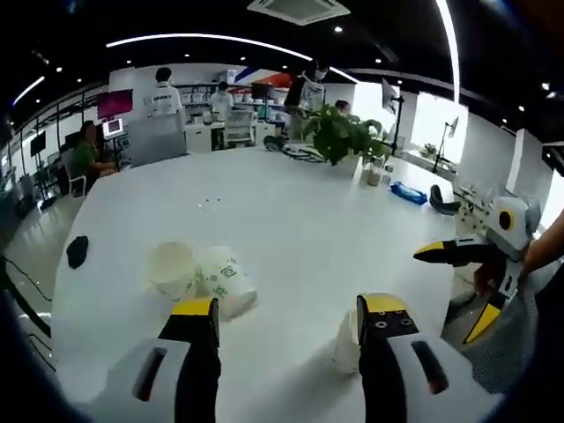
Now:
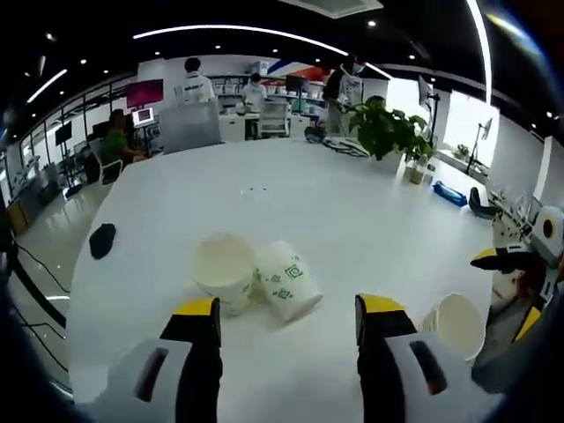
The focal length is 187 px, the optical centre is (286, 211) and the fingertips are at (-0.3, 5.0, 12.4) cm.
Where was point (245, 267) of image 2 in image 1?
[186, 268]
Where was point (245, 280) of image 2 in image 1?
[186, 279]
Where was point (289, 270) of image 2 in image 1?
[224, 270]
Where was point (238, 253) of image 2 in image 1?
[181, 256]
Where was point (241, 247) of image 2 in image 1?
[184, 251]
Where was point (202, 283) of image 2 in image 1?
[154, 282]
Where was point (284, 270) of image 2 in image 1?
[219, 271]
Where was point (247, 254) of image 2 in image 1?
[189, 257]
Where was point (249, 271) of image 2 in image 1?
[191, 272]
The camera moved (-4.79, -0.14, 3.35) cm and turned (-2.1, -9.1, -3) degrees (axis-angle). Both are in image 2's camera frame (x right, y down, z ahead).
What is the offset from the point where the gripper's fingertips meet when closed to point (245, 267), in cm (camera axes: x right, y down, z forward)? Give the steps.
In image 1: (186, 268)
Lens distortion: too large to triangulate
Depth ≈ 17.7 cm
Right of the camera ≈ -4.1 cm
Down from the camera ≈ 5.6 cm
Offset = (right, down, depth) - fingertips = (-4.1, 5.6, 17.7) - (-0.3, 5.0, 12.4) = (-3.8, 0.6, 5.3) cm
Would closing now pinch that exact spot? no
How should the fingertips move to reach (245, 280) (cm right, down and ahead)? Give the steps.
In image 1: (186, 279)
Lens distortion: too large to triangulate
Depth ≈ 17.1 cm
Right of the camera ≈ -4.0 cm
Down from the camera ≈ 6.8 cm
Offset = (right, down, depth) - fingertips = (-4.0, 6.8, 17.1) - (-0.3, 5.0, 12.4) = (-3.7, 1.8, 4.7) cm
Would closing now pinch that exact spot? no
